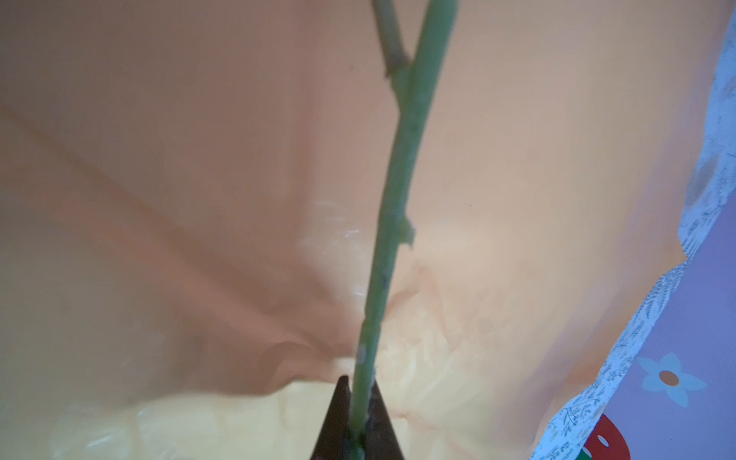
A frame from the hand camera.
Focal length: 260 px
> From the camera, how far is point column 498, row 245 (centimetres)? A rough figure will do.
12 centimetres from the camera.
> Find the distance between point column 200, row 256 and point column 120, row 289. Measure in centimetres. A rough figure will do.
Close to 2 centimetres.
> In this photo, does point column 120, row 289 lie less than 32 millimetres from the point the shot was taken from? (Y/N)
N
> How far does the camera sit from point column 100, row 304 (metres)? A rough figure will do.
Depth: 0.06 metres.
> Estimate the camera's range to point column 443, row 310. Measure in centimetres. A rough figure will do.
I'd estimate 12 centimetres.
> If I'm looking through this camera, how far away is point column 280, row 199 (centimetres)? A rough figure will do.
It's 7 centimetres away.
